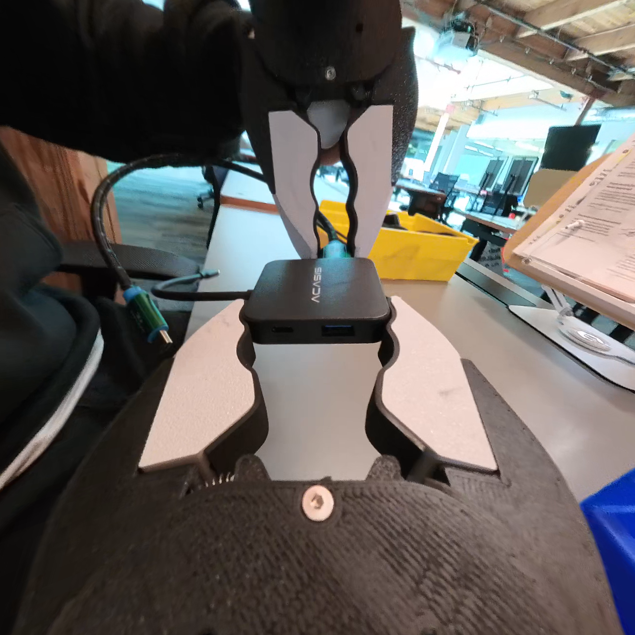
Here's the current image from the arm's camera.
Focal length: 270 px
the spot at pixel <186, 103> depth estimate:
23.6 cm.
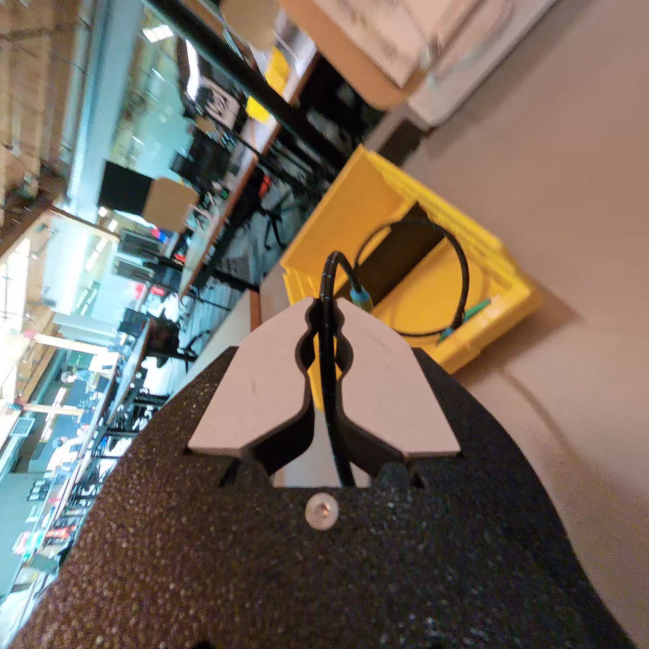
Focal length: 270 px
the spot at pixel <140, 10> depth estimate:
462.1 cm.
